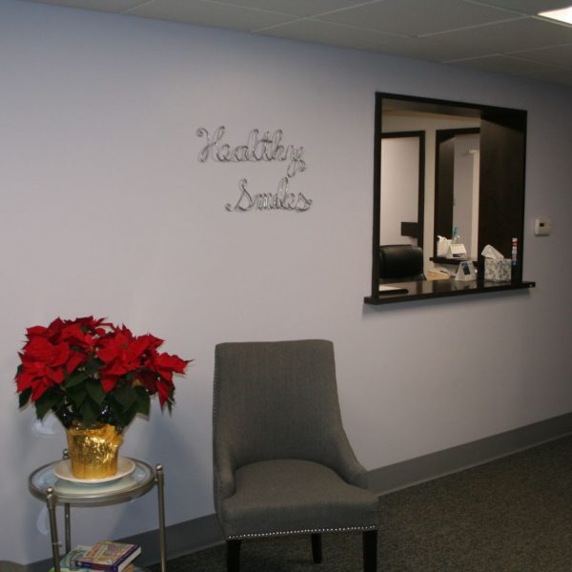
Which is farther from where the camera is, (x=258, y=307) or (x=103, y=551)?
(x=258, y=307)

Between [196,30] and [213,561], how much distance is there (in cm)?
229

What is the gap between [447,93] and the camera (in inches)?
171

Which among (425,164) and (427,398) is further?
(425,164)

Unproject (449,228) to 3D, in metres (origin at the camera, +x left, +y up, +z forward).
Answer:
(-1.50, 0.53, 7.27)

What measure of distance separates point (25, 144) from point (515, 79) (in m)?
3.02

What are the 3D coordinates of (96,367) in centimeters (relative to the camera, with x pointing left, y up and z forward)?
(60, -26, 253)

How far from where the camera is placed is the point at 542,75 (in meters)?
4.68

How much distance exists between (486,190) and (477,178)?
2.06 meters

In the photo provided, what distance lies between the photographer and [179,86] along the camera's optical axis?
3.32 meters

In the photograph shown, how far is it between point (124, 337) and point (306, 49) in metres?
1.81

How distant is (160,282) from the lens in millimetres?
3350

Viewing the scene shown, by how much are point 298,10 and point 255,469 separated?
180 centimetres

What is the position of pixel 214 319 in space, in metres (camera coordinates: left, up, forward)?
(0.32, -0.15, 3.54)

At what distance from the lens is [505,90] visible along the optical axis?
184 inches

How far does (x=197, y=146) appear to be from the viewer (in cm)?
340

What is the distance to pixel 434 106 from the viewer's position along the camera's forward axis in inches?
170

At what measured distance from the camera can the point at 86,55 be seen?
120 inches

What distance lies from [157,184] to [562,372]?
3.26 meters

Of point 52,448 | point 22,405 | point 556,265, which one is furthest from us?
point 556,265

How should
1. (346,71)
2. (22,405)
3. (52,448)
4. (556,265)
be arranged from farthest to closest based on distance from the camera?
(556,265) → (346,71) → (52,448) → (22,405)

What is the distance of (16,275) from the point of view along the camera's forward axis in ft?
9.77
